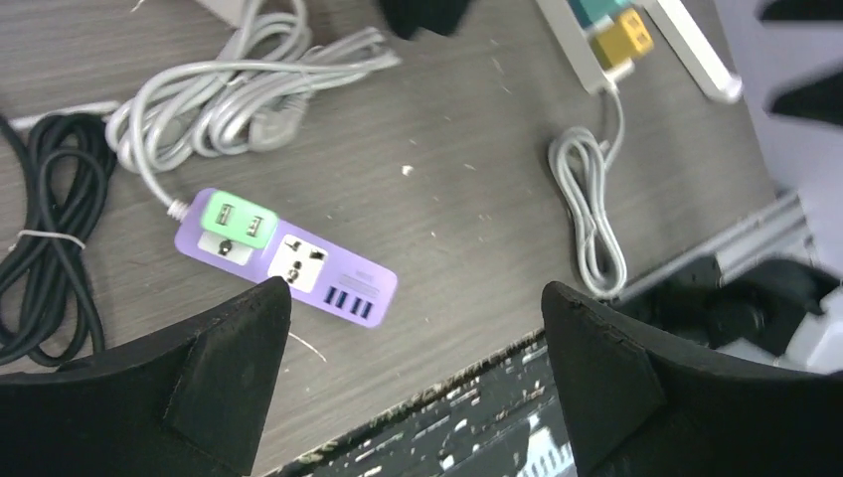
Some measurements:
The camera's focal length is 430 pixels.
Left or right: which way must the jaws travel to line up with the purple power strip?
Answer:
left
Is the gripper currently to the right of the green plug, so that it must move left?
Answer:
yes
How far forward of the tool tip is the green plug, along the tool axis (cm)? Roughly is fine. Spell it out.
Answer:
nine centimetres
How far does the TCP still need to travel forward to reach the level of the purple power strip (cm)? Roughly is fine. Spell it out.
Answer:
ten centimetres
